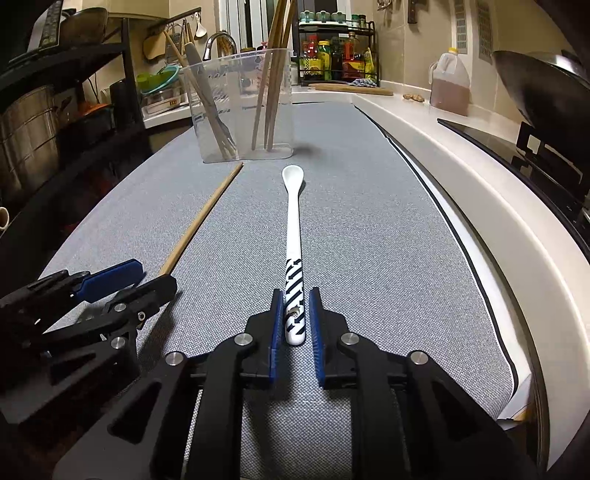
Operator: Which is the more faraway one, point (255, 83) or point (320, 288)? Reply in plain English.
Robot: Seen from the camera, of point (255, 83) and point (320, 288) the further one is point (255, 83).
Operator: Which one's nearer, point (254, 332) or point (241, 280)? Reply in plain English.
Robot: When point (254, 332) and point (241, 280) are compared by distance to the camera, the closer is point (254, 332).
Operator: what is distance between point (222, 187) and point (269, 92)
(Unit: millimeters) A rough figure will do. Reply in plain English.
Robot: From point (222, 187) to point (269, 92) it is 140 mm.
Operator: What's the depth of point (283, 243) in this frame in millimeters? A rough figure will do. Reply in plain English.
Robot: From the viewpoint of this photo, point (283, 243) is 171 mm away.
Operator: how far point (255, 83) from point (283, 243)
(Unit: millimeters) A rough figure will do. Reply in plain English.
Robot: Measured point to point, point (255, 83) and point (283, 243) are 219 mm apart.
Operator: how far is point (241, 280) from point (254, 332) in real life
(Unit: millimeters) A rough figure will do. Reply in plain English.
Robot: The estimated distance from point (241, 280) to point (254, 332) is 64 mm.
Operator: How far away from the viewer does point (222, 187) sit in millimeters? A rough figure will do. Reply in plain English.
Robot: Along the camera's viewing axis, point (222, 187) is 242 mm out.
